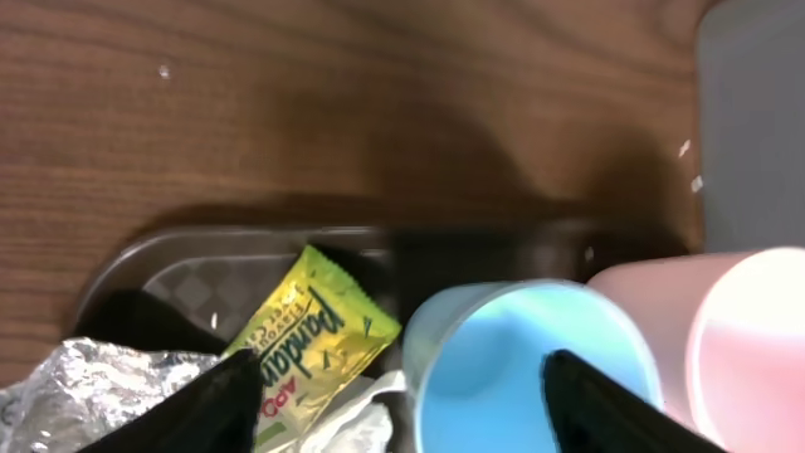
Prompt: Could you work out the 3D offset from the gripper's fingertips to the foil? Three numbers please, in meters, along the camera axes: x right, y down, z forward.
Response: (-0.111, 0.027, 0.054)

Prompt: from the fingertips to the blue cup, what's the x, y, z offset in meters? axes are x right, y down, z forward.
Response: (0.054, 0.027, 0.079)

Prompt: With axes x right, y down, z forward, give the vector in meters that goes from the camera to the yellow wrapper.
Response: (-0.038, 0.048, 0.171)

